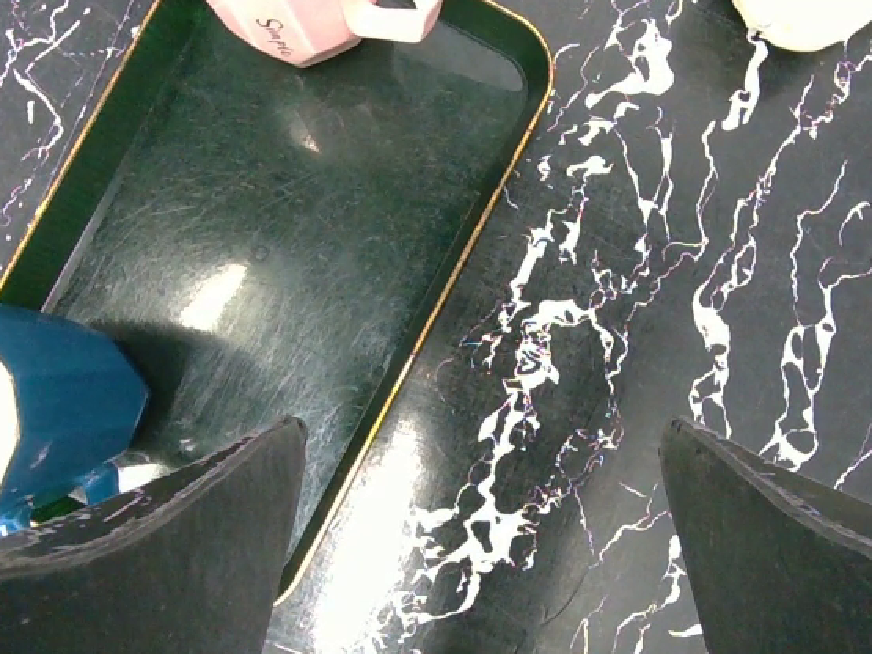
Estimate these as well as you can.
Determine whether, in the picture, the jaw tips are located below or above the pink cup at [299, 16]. Below.
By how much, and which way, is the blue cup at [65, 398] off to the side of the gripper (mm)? 146 mm to the left.
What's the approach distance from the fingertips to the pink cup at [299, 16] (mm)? 179 mm.
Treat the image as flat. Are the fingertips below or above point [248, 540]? Above.
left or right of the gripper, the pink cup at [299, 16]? Left.
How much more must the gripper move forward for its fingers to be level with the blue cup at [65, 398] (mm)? 44 mm.
